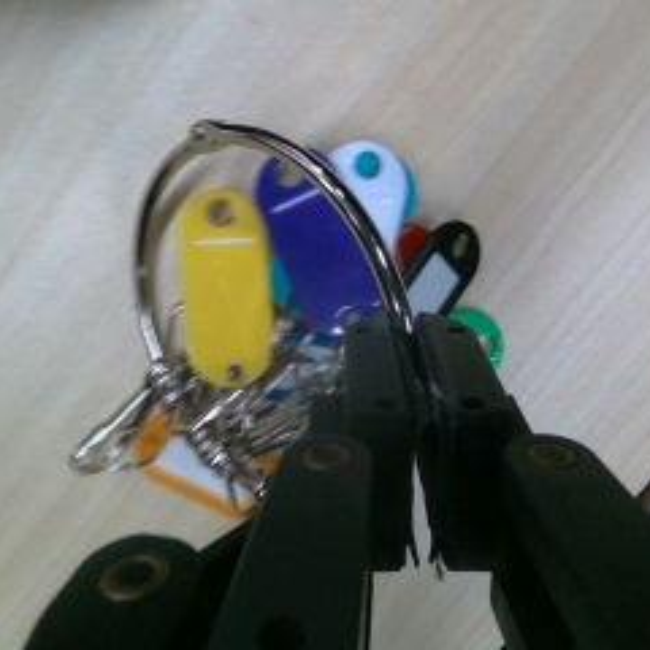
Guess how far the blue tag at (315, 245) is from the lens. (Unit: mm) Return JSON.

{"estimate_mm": 133}

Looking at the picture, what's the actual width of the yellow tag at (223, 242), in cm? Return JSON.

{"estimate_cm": 2.1}

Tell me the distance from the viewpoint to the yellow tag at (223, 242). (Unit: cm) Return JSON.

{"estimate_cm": 13.7}

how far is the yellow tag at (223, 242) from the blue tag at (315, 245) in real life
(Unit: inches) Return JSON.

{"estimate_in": 0.9}

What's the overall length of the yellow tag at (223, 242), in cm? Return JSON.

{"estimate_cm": 4.8}

